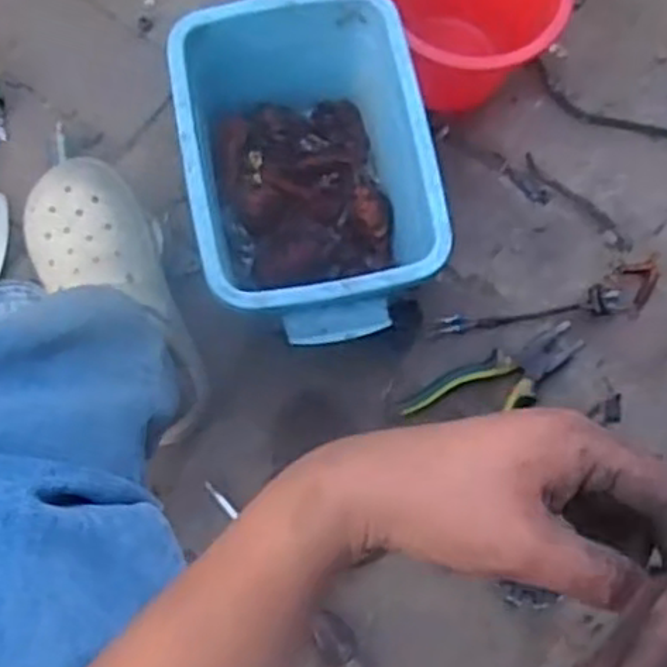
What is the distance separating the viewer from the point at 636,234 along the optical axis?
2.876 feet

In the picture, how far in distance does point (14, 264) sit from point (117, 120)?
0.18 metres

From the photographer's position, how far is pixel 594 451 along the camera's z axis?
0.31 meters

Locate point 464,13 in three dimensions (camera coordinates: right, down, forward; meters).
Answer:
(0.124, -0.303, 0.853)

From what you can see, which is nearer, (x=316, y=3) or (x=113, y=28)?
(x=316, y=3)

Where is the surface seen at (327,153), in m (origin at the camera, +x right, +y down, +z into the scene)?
(-0.006, -0.174, 0.858)

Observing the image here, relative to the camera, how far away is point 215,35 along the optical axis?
75.1cm

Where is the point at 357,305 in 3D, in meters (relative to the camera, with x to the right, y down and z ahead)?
(0.019, -0.023, 0.715)

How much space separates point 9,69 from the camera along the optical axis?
2.913ft

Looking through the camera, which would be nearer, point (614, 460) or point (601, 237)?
point (614, 460)

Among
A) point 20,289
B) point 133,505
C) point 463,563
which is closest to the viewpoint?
point 463,563

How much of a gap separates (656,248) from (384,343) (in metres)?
0.29

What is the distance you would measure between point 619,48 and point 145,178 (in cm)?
49.8

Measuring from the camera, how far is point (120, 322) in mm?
654

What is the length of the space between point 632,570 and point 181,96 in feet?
1.78

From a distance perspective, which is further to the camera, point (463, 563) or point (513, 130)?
point (513, 130)

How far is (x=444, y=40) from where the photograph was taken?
2.821 feet

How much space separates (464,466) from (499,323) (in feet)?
1.77

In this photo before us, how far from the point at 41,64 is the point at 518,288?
52.6 cm

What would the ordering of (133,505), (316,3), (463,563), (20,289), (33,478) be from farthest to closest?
(20,289) → (316,3) → (133,505) → (33,478) → (463,563)

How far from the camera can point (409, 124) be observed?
728mm

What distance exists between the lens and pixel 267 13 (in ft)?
2.48

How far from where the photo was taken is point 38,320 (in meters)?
0.55
